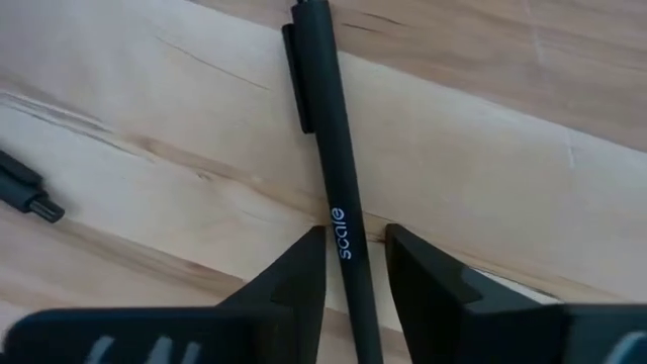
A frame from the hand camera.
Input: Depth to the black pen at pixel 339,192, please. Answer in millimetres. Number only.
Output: 100
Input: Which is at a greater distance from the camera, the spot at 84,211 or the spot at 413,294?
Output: spot at 84,211
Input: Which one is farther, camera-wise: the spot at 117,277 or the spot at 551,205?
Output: spot at 117,277
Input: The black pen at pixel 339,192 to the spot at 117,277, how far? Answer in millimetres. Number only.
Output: 102
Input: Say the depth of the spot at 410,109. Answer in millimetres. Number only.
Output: 97
